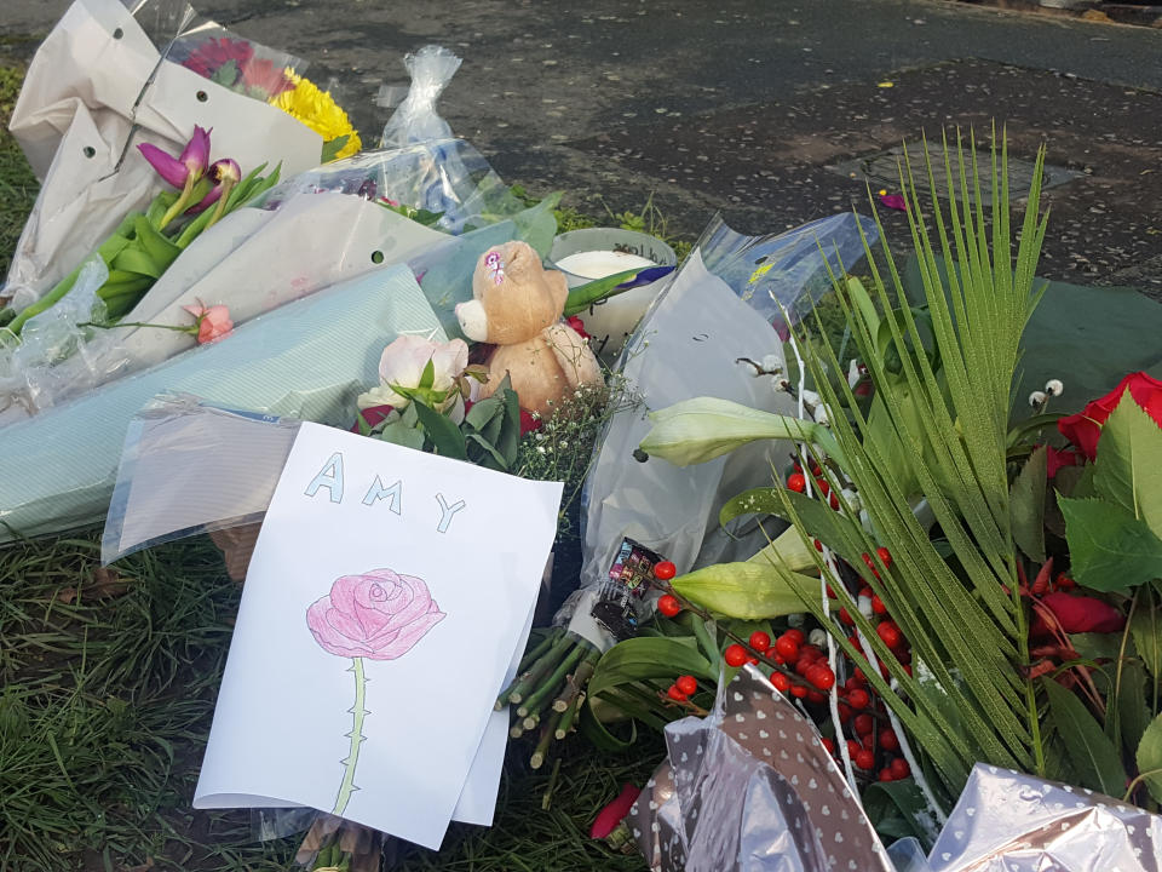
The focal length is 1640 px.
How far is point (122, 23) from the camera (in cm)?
132.0
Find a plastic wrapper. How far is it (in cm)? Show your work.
Location: (656, 486)
Endpoints: (605, 646), (725, 282)
Apparent size = sqrt((725 - 605)**2 + (646 - 282)**2) = 383 px
Physical size ~ 24.2 cm
Distance = focal length * physical size / apparent size = 1640 * 24.2 / 383 = 103.6 cm
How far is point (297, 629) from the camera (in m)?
0.965
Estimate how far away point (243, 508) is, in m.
0.988
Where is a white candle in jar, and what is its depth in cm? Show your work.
Location: (611, 308)
Endpoints: (598, 251), (620, 350)
Apparent size = sqrt((620 - 598)**2 + (350 - 251)**2) = 101 px
Physical size ~ 7.6 cm
Distance = focal length * physical size / apparent size = 1640 * 7.6 / 101 = 123.4 cm
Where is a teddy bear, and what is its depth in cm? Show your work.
Location: (525, 328)
Endpoints: (489, 248), (559, 405)
Apparent size = sqrt((559 - 489)**2 + (405 - 248)**2) = 172 px
Physical size ~ 11.3 cm
Distance = focal length * physical size / apparent size = 1640 * 11.3 / 172 = 107.7 cm
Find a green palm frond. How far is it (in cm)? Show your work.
Location: (947, 464)
Endpoints: (947, 139), (951, 793)
Apparent size = sqrt((951 - 947)**2 + (793 - 139)**2) = 654 px
Physical size ~ 32.7 cm
Distance = focal length * physical size / apparent size = 1640 * 32.7 / 654 = 82.0 cm
